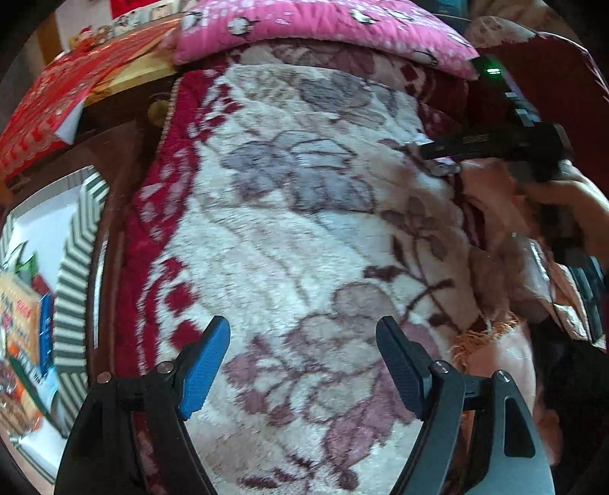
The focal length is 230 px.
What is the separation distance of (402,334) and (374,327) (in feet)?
0.252

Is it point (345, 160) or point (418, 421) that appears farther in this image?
point (345, 160)

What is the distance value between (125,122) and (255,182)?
50.9 centimetres

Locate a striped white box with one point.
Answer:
(76,266)

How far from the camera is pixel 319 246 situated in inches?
7.19

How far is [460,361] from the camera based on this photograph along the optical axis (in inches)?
6.54

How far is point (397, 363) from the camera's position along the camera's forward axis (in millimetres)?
83

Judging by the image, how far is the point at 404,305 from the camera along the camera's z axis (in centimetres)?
17.6

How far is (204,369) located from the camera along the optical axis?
3.16 inches

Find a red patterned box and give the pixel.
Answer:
(57, 99)

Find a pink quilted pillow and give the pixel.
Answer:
(324, 23)

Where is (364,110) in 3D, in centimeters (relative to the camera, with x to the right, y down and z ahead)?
(8.8, -21.0, 28.2)

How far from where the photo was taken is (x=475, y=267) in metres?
0.203

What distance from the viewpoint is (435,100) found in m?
0.312

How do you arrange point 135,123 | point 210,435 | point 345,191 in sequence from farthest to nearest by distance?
point 135,123 → point 345,191 → point 210,435

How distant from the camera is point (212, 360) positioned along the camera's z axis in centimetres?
8.9

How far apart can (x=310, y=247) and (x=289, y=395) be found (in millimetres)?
111

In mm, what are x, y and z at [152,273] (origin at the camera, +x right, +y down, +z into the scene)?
(-127, 14, 167)

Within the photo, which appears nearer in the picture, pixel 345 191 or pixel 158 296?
pixel 158 296

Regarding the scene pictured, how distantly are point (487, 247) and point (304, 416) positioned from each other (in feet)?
0.888
